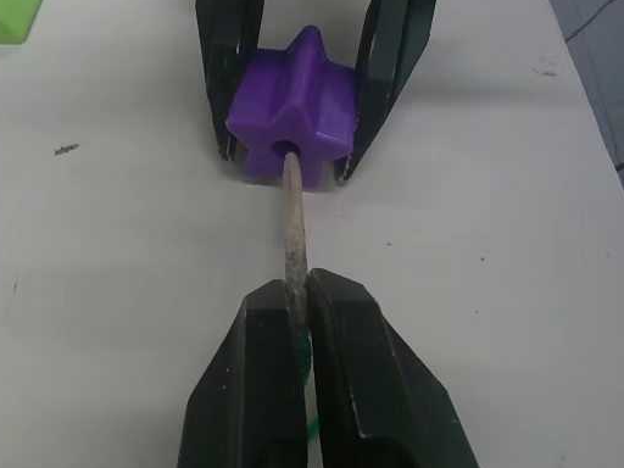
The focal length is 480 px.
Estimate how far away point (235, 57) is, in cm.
12.6
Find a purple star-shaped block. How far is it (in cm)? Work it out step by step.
Position in the image: (295, 99)
Edges: (286, 151), (309, 25)
Size in the image = sqrt((309 - 286)^2 + (151 - 25)^2) = 128 px
Physical size: about 3.3 cm
Distance = focal length * physical size / size in the image = 480 * 3.3 / 128 = 12.4 cm
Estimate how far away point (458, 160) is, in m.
0.14
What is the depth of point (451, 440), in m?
0.06
